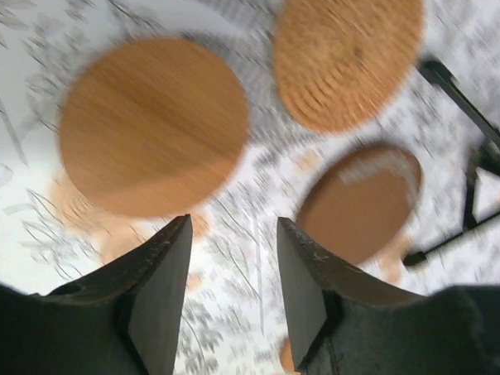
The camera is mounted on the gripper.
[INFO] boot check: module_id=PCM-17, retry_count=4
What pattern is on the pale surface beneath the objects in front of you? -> It has a repeating pattern of small grey leaf-like sprigs.
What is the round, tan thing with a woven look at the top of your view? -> A woven coaster or mat
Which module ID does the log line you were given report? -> PCM-17
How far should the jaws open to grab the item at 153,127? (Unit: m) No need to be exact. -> ~0.09 meters.
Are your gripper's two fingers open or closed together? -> Open
